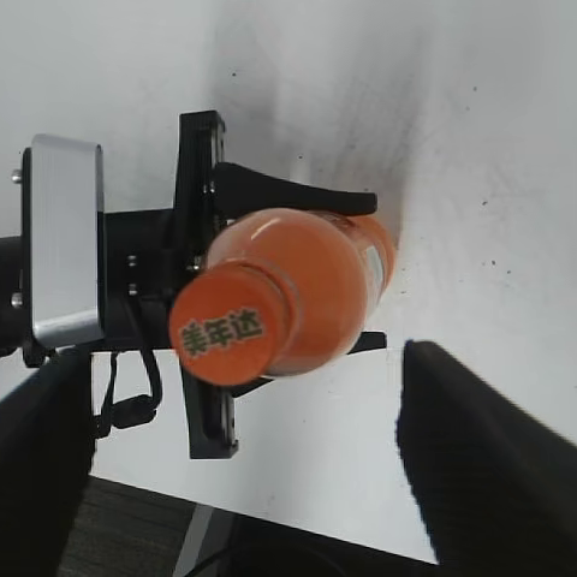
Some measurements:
| end effector lateral offset to the cap at pixel <232, 325> | 3 mm to the left |
| fingertips to the cap at pixel <232, 325> along approach axis | 29 mm |
